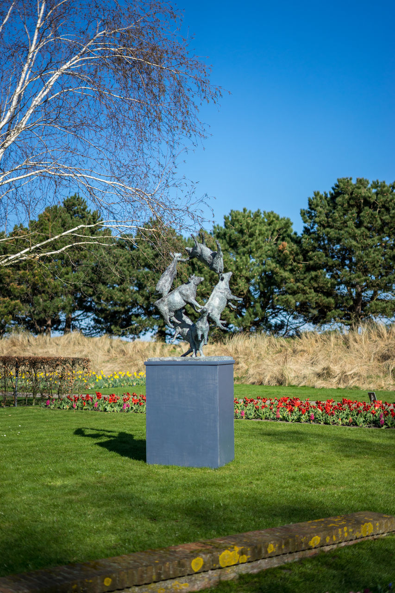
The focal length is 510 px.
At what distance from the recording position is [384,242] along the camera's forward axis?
24.2m

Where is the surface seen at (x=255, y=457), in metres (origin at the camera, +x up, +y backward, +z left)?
(-2.04, -6.46, -0.74)

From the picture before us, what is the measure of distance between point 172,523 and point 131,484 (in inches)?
50.1

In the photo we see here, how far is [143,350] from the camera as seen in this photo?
2103 centimetres

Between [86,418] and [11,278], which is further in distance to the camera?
[11,278]

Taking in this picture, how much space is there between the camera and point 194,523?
155 inches

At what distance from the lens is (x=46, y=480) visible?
17.4 ft

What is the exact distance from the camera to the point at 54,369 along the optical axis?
1288 centimetres

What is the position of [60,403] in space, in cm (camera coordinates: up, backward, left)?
(-255, -1211, 325)

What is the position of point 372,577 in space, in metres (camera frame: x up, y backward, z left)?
(-1.70, -3.09, -1.06)

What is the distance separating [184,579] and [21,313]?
91.3 feet

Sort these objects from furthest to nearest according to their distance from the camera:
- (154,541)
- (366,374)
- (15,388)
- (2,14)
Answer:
1. (366,374)
2. (15,388)
3. (2,14)
4. (154,541)

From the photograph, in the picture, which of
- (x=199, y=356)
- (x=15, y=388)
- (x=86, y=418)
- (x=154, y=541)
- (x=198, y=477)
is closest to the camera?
(x=154, y=541)

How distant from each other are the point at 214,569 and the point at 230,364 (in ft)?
10.7

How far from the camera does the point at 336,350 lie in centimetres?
1628

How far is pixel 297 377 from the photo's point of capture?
51.2ft

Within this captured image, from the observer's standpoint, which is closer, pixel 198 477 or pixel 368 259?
pixel 198 477

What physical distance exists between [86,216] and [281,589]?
93.2 feet

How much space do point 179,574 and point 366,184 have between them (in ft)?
80.1

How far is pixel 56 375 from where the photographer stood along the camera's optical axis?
523 inches

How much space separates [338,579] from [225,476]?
245cm

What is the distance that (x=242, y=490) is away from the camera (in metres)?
4.90

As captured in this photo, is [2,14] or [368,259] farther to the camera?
[368,259]
